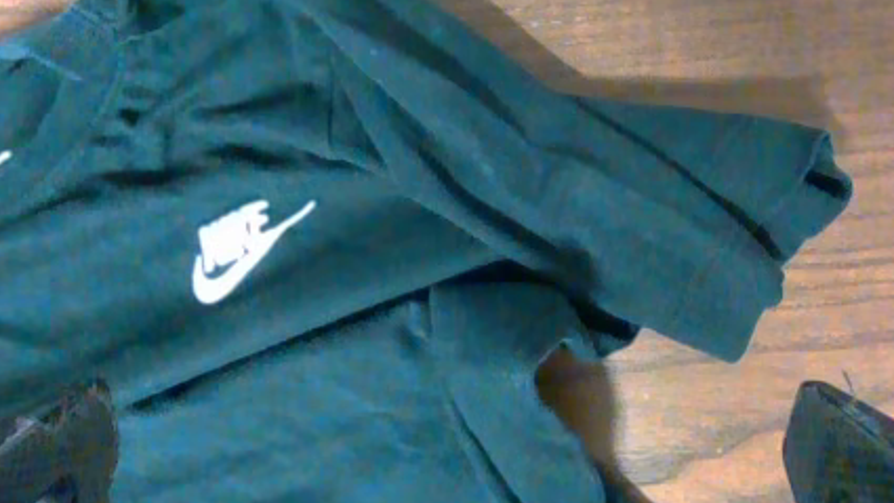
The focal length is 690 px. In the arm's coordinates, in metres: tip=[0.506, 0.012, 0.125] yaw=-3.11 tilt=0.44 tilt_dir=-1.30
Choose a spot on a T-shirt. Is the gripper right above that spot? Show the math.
T-shirt: pixel (310, 127)
Spot straight below the gripper: (490, 304)
Error right in the picture ~ -0.061 m
Error up in the picture ~ 0.055 m
Picture right, in the arm's axes = (cos(yaw), sin(yaw)) = (cos(-3.11), sin(-3.11)) = (-1.000, -0.032)
Picture up, in the arm's axes = (-sin(yaw), cos(yaw)) = (0.032, -1.000)
Move = error right * picture right + error up * picture up = -0.061 * (-1.000, -0.032) + 0.055 * (0.032, -1.000) = (0.063, -0.053) m
New position = tip + move = (0.506, 0.012) + (0.063, -0.053) = (0.569, -0.041) m
Length of the move = sqrt(0.063**2 + (-0.053)**2) = 0.082 m
Lined up (within 0.02 m)? 0.082 >= 0.02, so no
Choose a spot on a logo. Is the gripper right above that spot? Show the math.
Logo: pixel (249, 245)
Spot straight below the gripper: (490, 304)
Error right in the picture ~ -0.085 m
Error up in the picture ~ 0.015 m
Picture right, in the arm's axes = (cos(yaw), sin(yaw)) = (cos(-3.11), sin(-3.11)) = (-1.000, -0.032)
Picture up, in the arm's axes = (-sin(yaw), cos(yaw)) = (0.032, -1.000)
Move = error right * picture right + error up * picture up = -0.085 * (-1.000, -0.032) + 0.015 * (0.032, -1.000) = (0.085, -0.012) m
New position = tip + move = (0.506, 0.012) + (0.085, -0.012) = (0.591, 0.000) m
Length of the move = sqrt(0.085**2 + (-0.012)**2) = 0.086 m
Lined up (within 0.02 m)? 0.086 >= 0.02, so no
